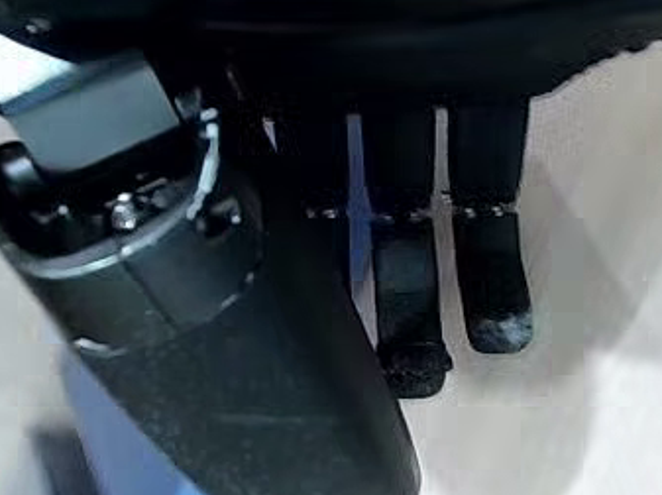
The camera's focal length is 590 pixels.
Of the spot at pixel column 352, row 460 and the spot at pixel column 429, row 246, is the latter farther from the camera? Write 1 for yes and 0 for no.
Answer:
1
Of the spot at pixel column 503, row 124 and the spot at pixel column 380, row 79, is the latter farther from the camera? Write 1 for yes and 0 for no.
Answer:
0
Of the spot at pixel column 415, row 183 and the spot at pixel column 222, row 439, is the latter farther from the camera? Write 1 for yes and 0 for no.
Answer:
0
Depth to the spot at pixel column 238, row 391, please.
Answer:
Roughly 70 mm.
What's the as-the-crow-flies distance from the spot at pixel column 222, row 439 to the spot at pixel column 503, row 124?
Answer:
Roughly 97 mm.
